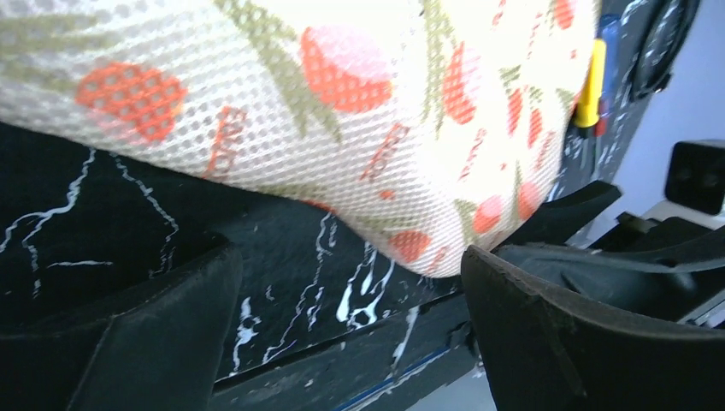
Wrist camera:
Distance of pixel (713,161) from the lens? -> About 22.3 cm from the camera.
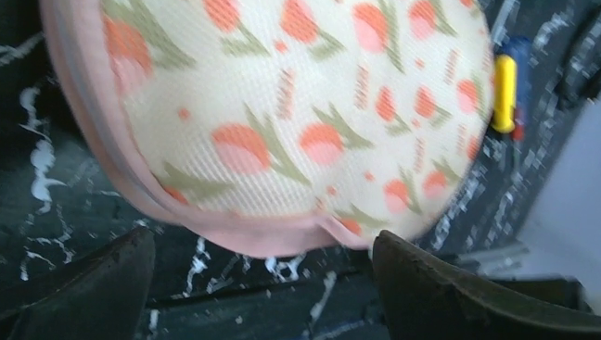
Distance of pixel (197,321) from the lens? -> About 27.5 cm from the camera.
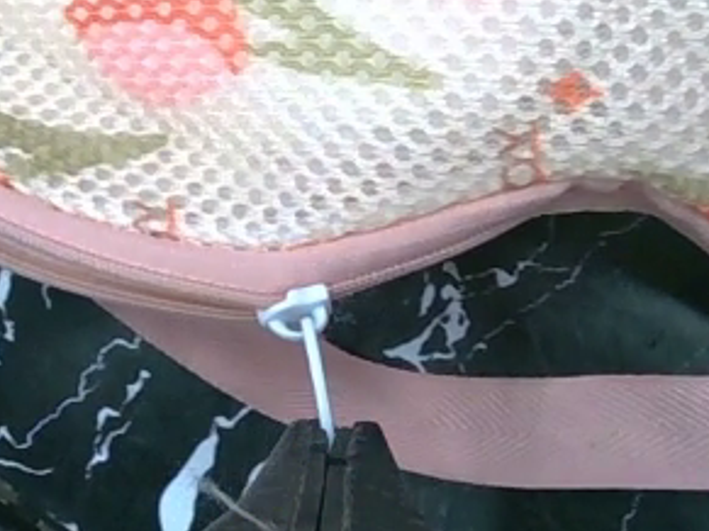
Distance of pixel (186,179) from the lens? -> About 15.0 cm from the camera.
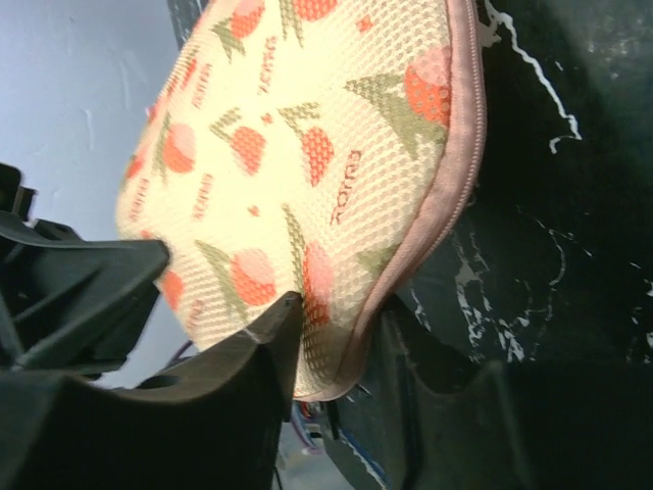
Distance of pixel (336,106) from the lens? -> About 14.1 cm from the camera.
